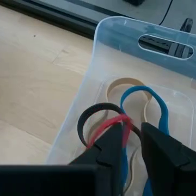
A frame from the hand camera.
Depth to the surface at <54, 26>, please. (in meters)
Roughly 0.276m

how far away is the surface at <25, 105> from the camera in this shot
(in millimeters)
Roughly 213mm

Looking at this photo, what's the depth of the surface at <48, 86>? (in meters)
Roughly 0.226m

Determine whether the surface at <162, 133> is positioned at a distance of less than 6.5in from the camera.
Yes

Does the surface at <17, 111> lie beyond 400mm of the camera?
No

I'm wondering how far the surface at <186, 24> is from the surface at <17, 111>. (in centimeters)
Roughly 24.8cm

